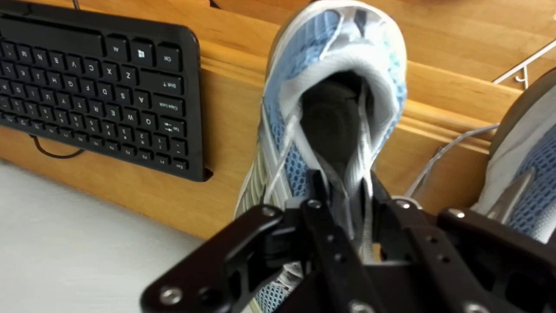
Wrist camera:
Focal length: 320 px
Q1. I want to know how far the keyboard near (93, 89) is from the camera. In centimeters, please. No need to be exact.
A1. Around 28 cm.

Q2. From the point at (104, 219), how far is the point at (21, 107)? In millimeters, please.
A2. Around 158 mm.

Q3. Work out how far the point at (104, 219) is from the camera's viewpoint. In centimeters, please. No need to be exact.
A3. Around 40 cm.

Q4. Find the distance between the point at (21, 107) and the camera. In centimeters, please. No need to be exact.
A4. Around 32 cm.

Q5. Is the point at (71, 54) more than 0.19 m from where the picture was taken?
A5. Yep.

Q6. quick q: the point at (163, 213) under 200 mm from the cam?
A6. Nope.

